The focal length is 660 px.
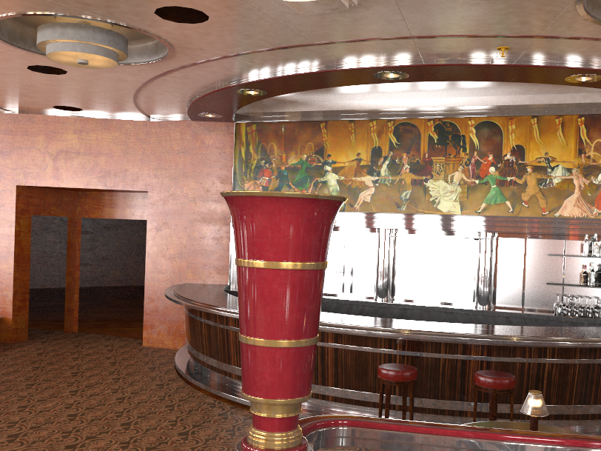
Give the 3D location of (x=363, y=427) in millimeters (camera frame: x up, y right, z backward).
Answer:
(-694, 215, -2229)

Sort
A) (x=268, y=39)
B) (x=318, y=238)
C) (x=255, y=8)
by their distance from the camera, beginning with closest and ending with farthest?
(x=318, y=238) → (x=255, y=8) → (x=268, y=39)

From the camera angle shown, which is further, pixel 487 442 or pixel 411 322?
pixel 411 322

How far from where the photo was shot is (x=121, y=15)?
5424 mm

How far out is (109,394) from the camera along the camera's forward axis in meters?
7.41

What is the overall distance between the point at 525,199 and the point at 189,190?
16.2ft

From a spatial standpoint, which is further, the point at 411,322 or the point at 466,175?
the point at 466,175

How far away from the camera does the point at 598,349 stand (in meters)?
6.05

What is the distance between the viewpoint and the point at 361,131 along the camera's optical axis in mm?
9450

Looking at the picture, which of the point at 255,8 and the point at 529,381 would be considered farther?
the point at 529,381

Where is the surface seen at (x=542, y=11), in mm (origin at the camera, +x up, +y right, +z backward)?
(1577, 1783, -4824)

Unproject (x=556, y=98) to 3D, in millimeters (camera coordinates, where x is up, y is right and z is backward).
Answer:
(1628, 3300, -8375)

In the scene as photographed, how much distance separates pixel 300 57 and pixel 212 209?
4214mm

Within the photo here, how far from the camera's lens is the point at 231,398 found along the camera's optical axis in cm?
712

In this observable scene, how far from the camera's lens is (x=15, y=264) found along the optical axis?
10.4 m

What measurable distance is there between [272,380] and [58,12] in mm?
4548

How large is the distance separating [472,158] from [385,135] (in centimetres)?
127

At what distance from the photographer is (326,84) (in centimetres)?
729

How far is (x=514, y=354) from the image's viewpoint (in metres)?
5.99

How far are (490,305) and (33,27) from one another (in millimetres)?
6370

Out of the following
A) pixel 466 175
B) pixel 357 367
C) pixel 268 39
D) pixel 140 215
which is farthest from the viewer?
pixel 140 215

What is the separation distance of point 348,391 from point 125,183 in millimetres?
5673

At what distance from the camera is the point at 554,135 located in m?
8.44
